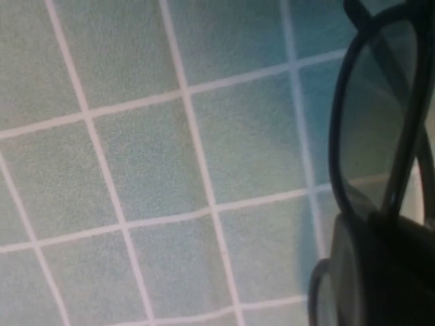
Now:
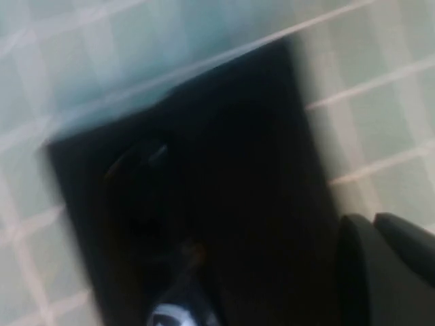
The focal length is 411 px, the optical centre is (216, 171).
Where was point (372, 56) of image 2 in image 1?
out of view
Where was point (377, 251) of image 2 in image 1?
on the gripper
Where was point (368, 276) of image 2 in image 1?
on the gripper
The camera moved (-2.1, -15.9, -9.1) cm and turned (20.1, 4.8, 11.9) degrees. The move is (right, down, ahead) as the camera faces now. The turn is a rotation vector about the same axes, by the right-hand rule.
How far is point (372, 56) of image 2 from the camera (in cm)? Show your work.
Same point in image 1: out of view, so can't triangulate
Estimated depth ≈ 27.4 cm
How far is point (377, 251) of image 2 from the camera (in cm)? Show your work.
Same point in image 1: it moves with the camera, so can't triangulate
Estimated depth ≈ 8.5 cm
